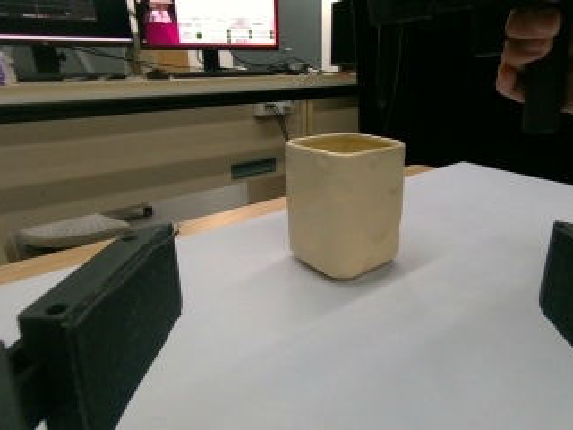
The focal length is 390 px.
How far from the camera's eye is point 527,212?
0.45 meters

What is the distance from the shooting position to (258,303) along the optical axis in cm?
30.1

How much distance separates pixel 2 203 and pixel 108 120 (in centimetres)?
38.9

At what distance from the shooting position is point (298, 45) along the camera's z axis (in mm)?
2969

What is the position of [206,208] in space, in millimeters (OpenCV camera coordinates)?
(-447, -36, 2254)

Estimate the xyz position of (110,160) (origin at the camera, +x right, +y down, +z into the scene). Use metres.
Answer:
(-0.588, -0.183, 1.350)

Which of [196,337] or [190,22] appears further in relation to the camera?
[190,22]

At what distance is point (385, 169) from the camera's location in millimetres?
301

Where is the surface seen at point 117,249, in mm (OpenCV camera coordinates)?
(-34, 7, 81)

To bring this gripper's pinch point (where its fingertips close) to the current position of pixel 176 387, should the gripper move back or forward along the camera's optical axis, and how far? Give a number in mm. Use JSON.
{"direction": "forward", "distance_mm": 113}

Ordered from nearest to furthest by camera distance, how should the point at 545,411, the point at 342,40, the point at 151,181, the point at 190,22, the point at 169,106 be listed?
the point at 545,411, the point at 169,106, the point at 151,181, the point at 190,22, the point at 342,40

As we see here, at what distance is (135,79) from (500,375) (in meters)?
1.40

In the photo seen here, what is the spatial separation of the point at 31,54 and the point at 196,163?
0.75 m

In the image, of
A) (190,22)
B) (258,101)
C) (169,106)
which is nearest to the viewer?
(169,106)

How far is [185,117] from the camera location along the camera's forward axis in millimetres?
1437

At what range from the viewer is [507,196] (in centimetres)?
50.5

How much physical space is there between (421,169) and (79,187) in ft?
3.65

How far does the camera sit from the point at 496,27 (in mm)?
228

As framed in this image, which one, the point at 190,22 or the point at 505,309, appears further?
the point at 190,22

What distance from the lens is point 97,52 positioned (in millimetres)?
1662

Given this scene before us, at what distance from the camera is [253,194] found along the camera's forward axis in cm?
220.2

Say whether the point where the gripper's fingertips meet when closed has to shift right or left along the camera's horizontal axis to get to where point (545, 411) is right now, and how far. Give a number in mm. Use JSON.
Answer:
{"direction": "right", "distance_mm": 116}

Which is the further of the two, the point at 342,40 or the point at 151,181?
the point at 342,40

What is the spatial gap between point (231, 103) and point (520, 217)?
974 millimetres

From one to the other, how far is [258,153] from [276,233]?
1.25 metres

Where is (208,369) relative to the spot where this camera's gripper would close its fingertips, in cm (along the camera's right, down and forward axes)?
(-6.5, 8.6, 12.5)

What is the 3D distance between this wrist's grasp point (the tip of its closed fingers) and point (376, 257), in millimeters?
224
